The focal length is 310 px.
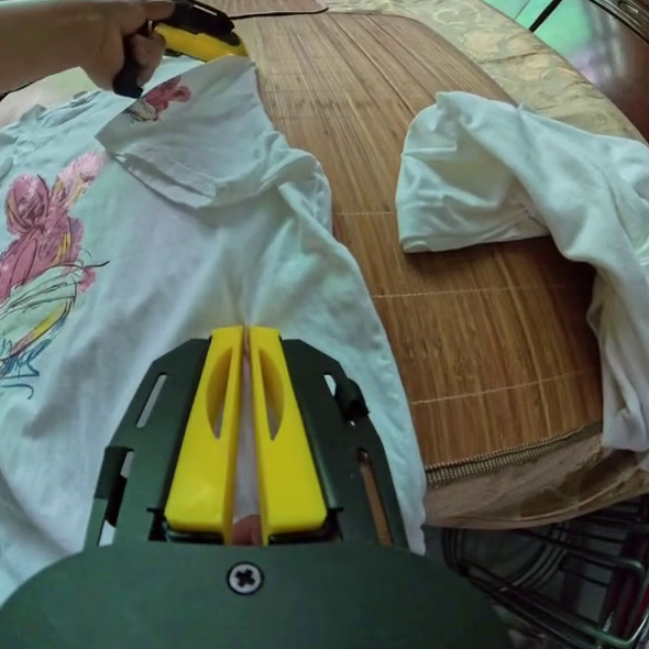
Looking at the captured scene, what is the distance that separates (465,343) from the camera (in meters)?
0.195

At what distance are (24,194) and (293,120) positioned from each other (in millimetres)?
309

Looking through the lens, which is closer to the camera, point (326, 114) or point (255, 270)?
point (255, 270)

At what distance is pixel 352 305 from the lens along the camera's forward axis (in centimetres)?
18.5

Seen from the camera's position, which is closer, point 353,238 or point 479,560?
point 353,238

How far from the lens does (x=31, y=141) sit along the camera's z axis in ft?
0.844

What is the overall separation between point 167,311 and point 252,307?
2.11 inches

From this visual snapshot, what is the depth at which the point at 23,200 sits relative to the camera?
21.4 centimetres

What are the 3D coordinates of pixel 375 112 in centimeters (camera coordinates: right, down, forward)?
(6.6, -22.8, 29.8)

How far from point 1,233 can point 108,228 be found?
6.34 inches

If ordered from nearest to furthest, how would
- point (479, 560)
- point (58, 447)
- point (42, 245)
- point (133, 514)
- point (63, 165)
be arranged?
point (133, 514) → point (58, 447) → point (42, 245) → point (63, 165) → point (479, 560)

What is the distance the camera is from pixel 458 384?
18.3 cm

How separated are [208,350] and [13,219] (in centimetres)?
32.3

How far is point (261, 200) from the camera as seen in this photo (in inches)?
8.58

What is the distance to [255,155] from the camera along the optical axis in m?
0.237

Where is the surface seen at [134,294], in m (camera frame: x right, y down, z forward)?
(-0.124, -0.022, 0.178)

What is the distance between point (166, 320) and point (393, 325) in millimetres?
141

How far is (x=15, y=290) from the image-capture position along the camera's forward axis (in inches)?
6.77

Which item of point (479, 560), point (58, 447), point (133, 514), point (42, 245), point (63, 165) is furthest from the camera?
point (479, 560)

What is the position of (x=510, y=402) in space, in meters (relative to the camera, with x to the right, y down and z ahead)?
(0.123, 0.046, 0.181)

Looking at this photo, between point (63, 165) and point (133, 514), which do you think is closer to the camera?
point (133, 514)

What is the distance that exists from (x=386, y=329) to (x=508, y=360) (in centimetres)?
8.8

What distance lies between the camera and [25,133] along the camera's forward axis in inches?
10.40
